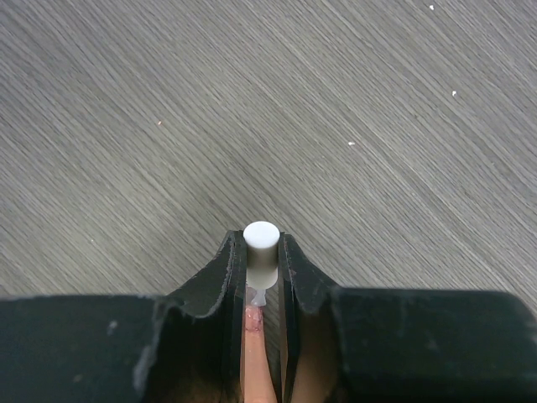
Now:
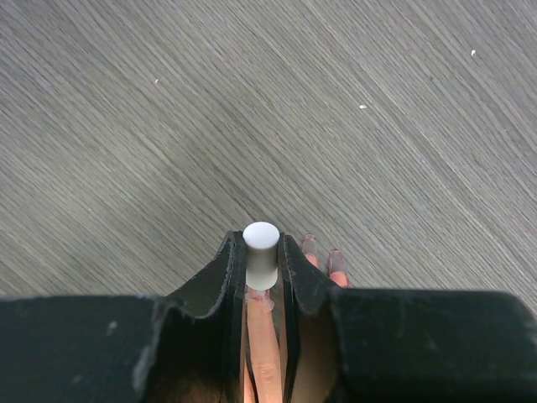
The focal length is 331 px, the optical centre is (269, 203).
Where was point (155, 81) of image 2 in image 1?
[158, 122]
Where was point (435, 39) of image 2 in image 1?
[416, 81]
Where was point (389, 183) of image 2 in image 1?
[381, 215]
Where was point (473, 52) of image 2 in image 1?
[454, 93]
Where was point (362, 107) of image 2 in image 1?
[350, 143]
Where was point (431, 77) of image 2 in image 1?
[416, 116]
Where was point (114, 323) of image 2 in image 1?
on the gripper
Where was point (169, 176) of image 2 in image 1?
[168, 209]
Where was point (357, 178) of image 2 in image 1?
[348, 210]
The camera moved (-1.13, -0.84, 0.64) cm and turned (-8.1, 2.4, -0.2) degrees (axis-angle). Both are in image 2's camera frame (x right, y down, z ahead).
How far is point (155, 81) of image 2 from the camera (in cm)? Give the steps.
Match in image 1: (158, 122)
Lens distortion: small
With the camera's turn undone = (158, 122) rotated by (8.1, -2.4, 0.2) degrees = (137, 68)
Parallax in x = 137 - 155 = -18 px
Pixels from centre = 137 - 269 = -132 px
Depth = (focal length * move right - pixels from centre * move ahead) / parallax = (331 * (-1.13) - (-132) * 0.64) / (-18) = (-374.03 - (-84.48)) / (-18) = -289.55 / (-18) = 16.1 cm
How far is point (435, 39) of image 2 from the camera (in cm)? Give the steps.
Match in image 1: (416, 81)
Lens distortion: small
With the camera's turn undone = (416, 81) rotated by (8.1, -2.4, 0.2) degrees = (409, 28)
Parallax in x = 409 - 435 = -26 px
Pixels from centre = 409 - 269 = 140 px
Depth = (focal length * move right - pixels from centre * move ahead) / parallax = (331 * (-1.13) - 140 * 0.64) / (-26) = (-374.03 - 89.6) / (-26) = -463.63 / (-26) = 17.8 cm
